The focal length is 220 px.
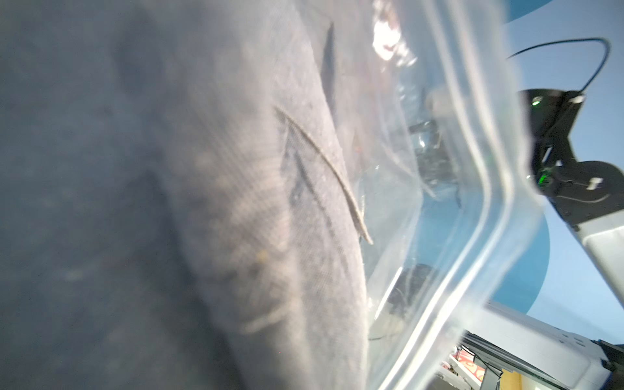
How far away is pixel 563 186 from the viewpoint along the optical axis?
9.69 inches

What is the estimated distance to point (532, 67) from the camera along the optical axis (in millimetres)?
470

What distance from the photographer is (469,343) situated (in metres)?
0.357

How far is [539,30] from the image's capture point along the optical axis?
45.0 centimetres

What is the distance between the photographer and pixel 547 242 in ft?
1.682

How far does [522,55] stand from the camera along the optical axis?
476 mm

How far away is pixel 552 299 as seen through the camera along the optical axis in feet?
1.756

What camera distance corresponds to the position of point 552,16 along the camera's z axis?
0.435 metres
